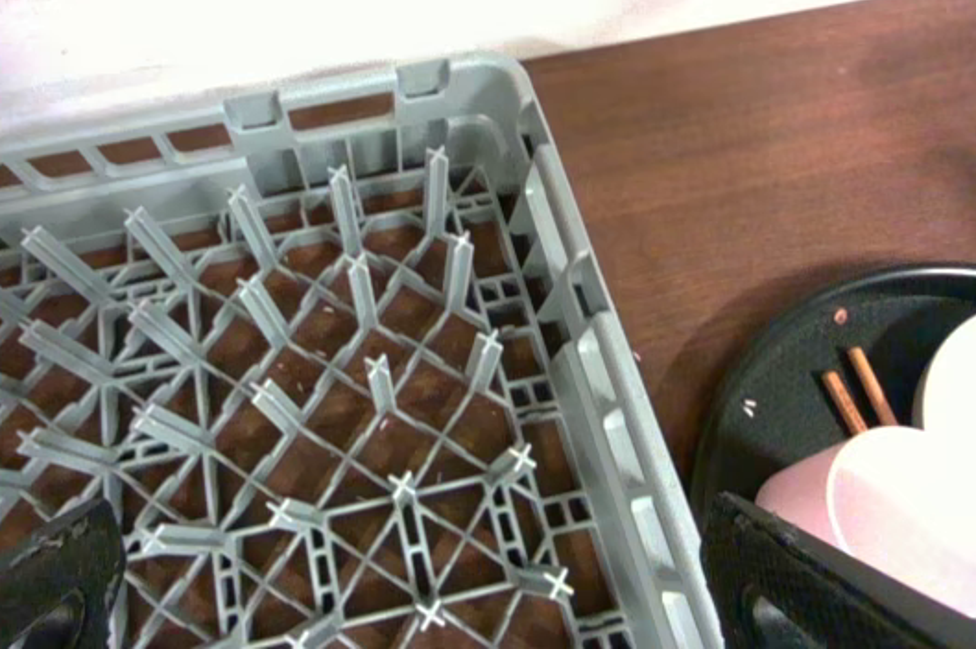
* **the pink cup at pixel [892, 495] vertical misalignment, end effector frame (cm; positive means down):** 11.2
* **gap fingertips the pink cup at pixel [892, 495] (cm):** 27.0
